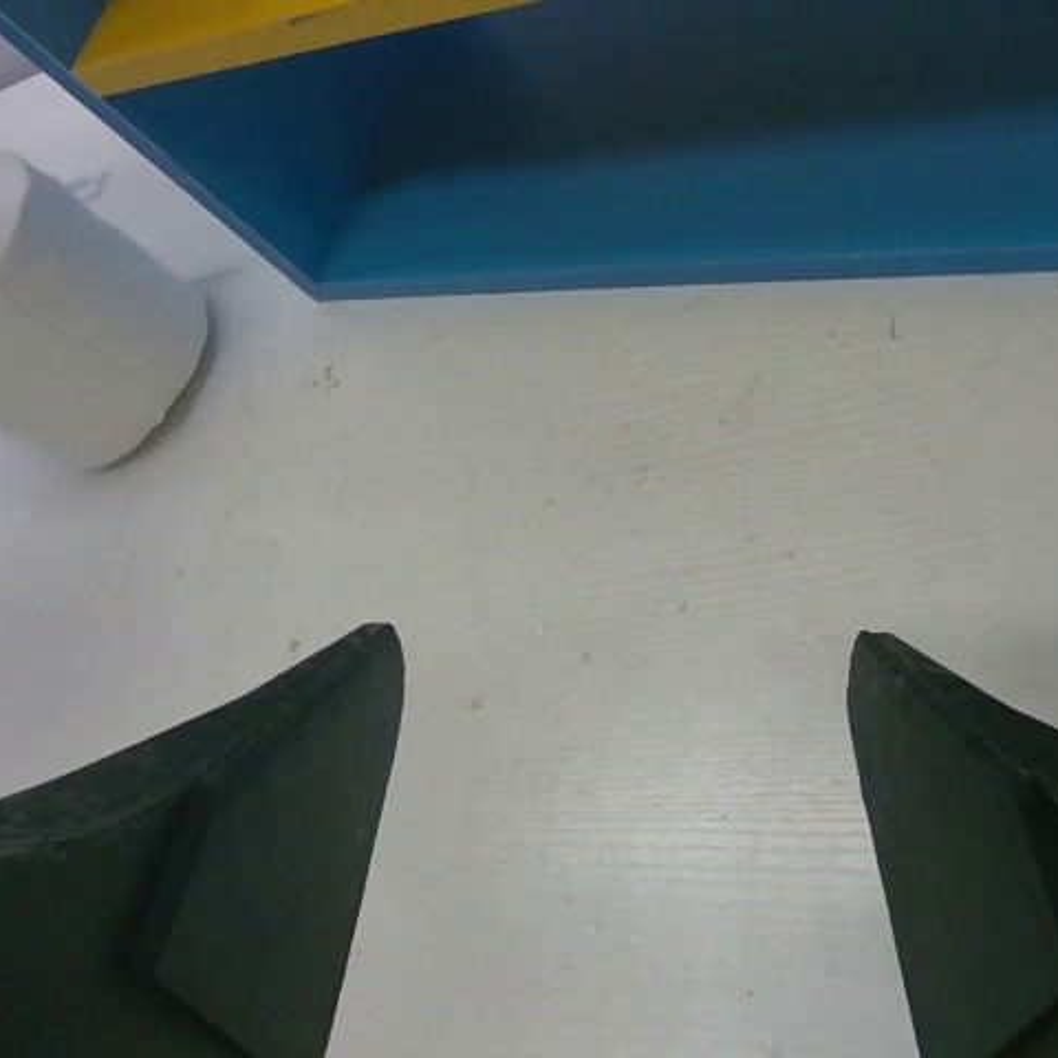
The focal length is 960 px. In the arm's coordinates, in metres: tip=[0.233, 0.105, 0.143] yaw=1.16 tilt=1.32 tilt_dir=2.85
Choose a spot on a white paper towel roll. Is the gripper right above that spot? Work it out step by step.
White paper towel roll: at (47, 331)
Going straight down, the gripper lands at: (843, 788)
Gap right in the image ≈ -0.315 m
Gap up in the image ≈ 0.202 m
Image right, in the arm's axes = (cos(yaw), sin(yaw)) = (cos(1.16), sin(1.16)) = (0.399, 0.917)
Image up, in the arm's axes = (-sin(yaw), cos(yaw)) = (-0.917, 0.399)
Move = gap right × image right + gap up × image up = -0.315 × (0.399, 0.917) + 0.202 × (-0.917, 0.399) = (-0.311, -0.208) m
Target = tip + move = (0.233, 0.105) + (-0.311, -0.208) = (-0.078, -0.103) m
Distance to move = √((-0.311)² + (-0.208)²) = 0.374 m
Lined up (within 0.02 m)? 0.374 ≥ 0.02, so no
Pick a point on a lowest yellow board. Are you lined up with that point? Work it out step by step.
Lowest yellow board: at (157, 42)
Going straight down, the gripper lands at: (843, 788)
Gap right in the image ≈ -0.182 m
Gap up in the image ≈ 0.237 m
Image right, in the arm's axes = (cos(yaw), sin(yaw)) = (cos(1.16), sin(1.16)) = (0.399, 0.917)
Image up, in the arm's axes = (-sin(yaw), cos(yaw)) = (-0.917, 0.399)
Move = gap right × image right + gap up × image up = -0.182 × (0.399, 0.917) + 0.237 × (-0.917, 0.399) = (-0.290, -0.072) m
Target = tip + move = (0.233, 0.105) + (-0.290, -0.072) = (-0.057, 0.033) m
Distance to move = √((-0.290)² + (-0.072)²) = 0.299 m
Lined up (within 0.02 m)? 0.299 ≥ 0.02, so no
